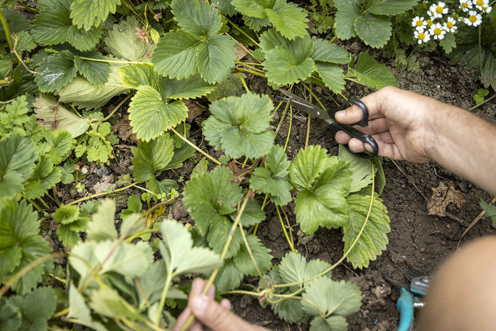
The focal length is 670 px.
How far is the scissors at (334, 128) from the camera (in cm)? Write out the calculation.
Edge pixels: (279, 89), (377, 156)
True size across the view ≈ 15.5 cm
Apparent size = √((377 - 279)² + (156 - 89)²) = 119 px
Distance from the camera = focal length × true size / apparent size = 670 × 15.5 / 119 = 87.3 cm
